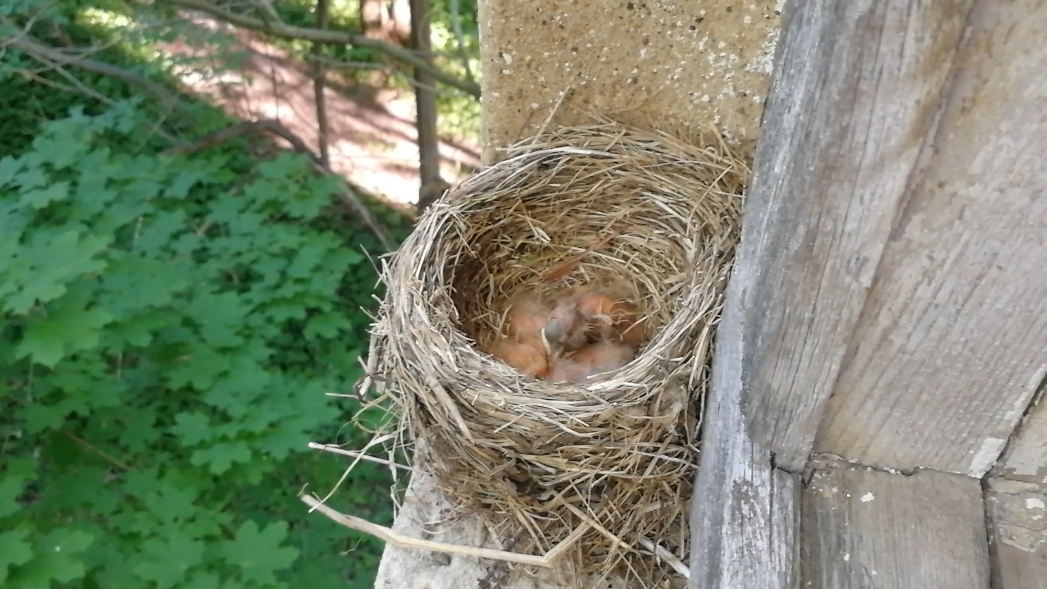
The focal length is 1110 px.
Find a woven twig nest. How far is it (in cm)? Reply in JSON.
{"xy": [547, 427], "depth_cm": 36.7}
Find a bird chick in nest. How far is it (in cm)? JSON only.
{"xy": [590, 323], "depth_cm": 45.5}
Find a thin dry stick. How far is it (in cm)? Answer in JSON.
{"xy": [441, 545], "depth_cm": 38.0}
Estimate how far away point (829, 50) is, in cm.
23.8
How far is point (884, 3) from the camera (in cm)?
22.7
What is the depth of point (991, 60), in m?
0.229
